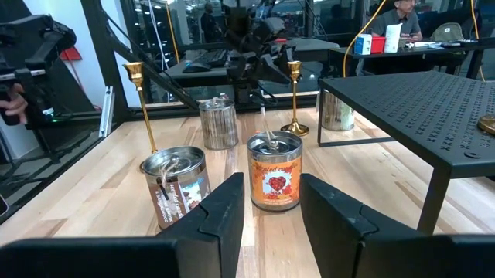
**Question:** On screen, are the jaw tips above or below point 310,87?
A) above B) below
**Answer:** B

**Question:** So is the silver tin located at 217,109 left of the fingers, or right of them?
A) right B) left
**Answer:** B

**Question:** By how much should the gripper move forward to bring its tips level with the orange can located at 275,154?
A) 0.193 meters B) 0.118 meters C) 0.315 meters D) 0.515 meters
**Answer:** A

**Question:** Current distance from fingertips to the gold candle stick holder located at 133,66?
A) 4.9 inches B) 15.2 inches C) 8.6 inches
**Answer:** B

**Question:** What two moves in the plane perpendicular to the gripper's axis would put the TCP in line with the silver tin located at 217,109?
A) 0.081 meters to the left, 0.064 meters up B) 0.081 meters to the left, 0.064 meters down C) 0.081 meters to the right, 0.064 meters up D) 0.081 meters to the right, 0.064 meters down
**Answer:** B

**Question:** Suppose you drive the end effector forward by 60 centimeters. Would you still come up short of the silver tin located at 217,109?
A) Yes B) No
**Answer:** B

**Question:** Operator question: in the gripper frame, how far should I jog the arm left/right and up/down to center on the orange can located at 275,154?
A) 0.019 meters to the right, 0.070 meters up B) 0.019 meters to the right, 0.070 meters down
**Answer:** B

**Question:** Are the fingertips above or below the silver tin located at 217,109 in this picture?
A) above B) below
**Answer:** B

